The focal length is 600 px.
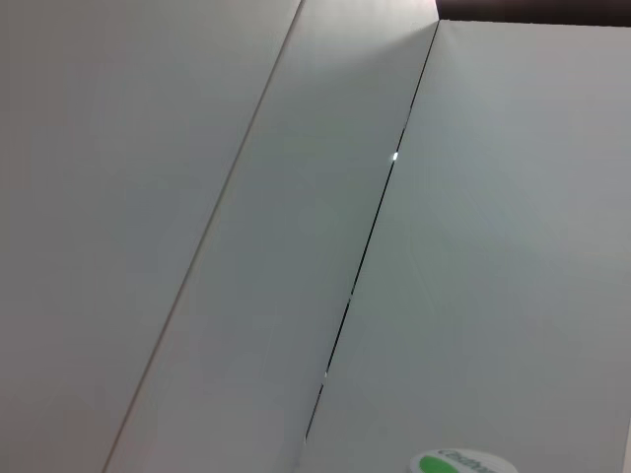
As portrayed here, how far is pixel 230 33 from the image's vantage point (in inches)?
22.54

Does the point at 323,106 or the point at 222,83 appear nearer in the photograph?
the point at 222,83

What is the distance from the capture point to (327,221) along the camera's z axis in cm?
82.9

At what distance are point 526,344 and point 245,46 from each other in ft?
1.768

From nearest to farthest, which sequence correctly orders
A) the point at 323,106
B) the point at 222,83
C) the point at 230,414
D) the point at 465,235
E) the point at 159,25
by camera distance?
the point at 159,25 → the point at 222,83 → the point at 230,414 → the point at 323,106 → the point at 465,235

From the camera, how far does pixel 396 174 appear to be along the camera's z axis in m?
1.015

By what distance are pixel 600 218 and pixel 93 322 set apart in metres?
0.712

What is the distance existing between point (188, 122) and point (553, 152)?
62.9 centimetres

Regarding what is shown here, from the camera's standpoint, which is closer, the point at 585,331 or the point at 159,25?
the point at 159,25

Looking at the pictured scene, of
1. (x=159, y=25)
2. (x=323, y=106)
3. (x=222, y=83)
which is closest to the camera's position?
(x=159, y=25)

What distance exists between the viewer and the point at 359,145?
892mm

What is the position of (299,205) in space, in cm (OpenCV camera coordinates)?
(-1.2, -4.2, 74.5)

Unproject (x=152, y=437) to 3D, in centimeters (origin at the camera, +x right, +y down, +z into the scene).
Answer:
(-14.2, 18.0, 55.0)

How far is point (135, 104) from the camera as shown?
18.59 inches

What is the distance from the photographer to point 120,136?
1.518ft

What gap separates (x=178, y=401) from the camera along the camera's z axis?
1.898 feet

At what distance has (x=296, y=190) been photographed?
73.2cm

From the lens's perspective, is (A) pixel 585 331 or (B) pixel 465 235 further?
(B) pixel 465 235

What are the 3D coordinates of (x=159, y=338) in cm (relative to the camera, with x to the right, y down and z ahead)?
(-13.3, 8.9, 53.7)

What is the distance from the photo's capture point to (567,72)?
987 millimetres

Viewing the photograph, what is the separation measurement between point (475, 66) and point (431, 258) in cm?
37.2

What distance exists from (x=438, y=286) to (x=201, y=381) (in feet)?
1.402

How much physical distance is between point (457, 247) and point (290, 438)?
374 millimetres
